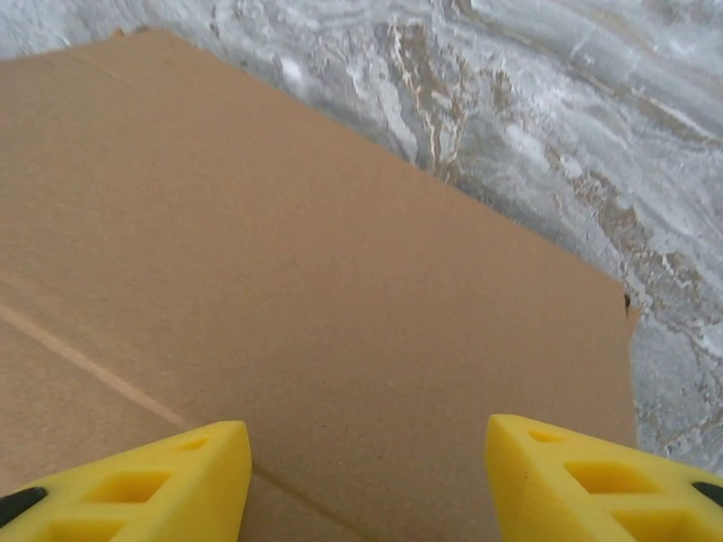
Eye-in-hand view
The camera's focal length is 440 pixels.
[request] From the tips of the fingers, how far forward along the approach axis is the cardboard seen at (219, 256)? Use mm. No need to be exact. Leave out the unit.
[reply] 64
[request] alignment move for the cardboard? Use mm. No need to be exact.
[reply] left: 48 and up: 14
